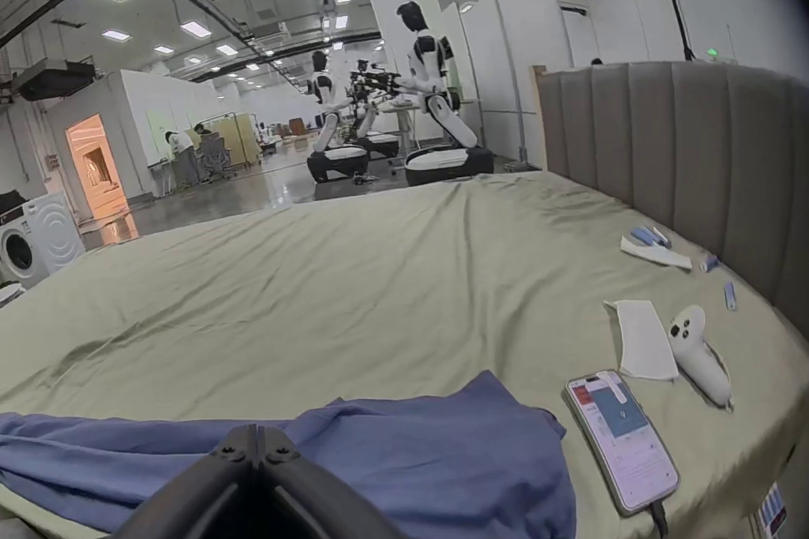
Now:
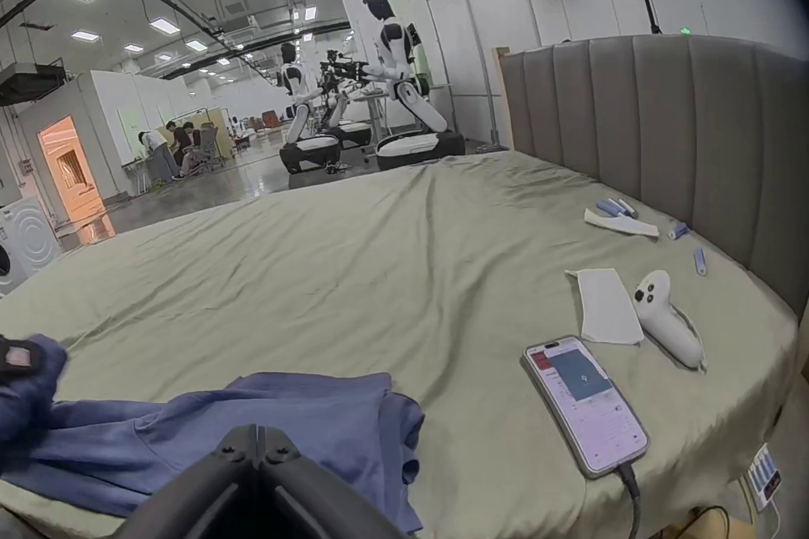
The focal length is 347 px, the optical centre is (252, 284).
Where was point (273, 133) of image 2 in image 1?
[299, 141]
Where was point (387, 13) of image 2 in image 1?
[420, 25]
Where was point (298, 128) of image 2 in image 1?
[326, 137]
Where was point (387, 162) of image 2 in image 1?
[417, 176]
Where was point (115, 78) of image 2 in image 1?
[144, 78]
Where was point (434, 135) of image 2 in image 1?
[464, 150]
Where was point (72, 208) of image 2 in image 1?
[96, 206]
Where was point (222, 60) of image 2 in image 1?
[252, 65]
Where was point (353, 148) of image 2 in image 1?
[380, 159]
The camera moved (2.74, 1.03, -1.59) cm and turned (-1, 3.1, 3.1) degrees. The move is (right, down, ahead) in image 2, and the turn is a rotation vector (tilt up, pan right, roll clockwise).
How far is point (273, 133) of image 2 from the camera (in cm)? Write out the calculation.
In image 1: (299, 141)
Lens distortion: too large to triangulate
Depth ~ 711.4 cm
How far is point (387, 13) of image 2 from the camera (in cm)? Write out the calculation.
In image 1: (420, 25)
Lens distortion: too large to triangulate
Depth ~ 197.6 cm
